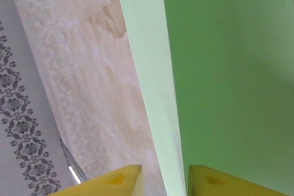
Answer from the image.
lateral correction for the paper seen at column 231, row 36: Right.
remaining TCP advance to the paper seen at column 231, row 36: 13 millimeters.
